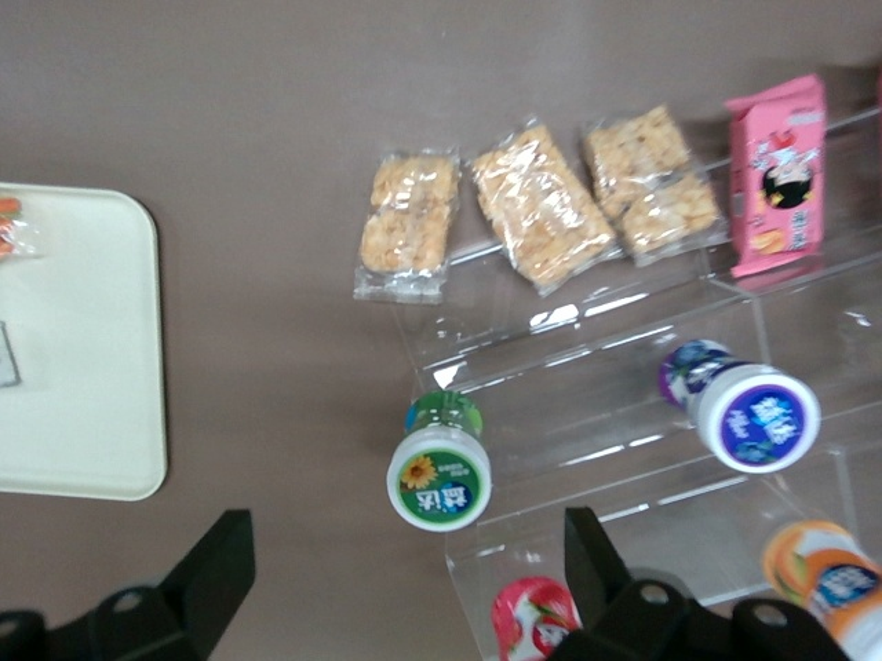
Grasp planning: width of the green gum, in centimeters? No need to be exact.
5
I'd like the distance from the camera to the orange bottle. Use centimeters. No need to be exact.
26
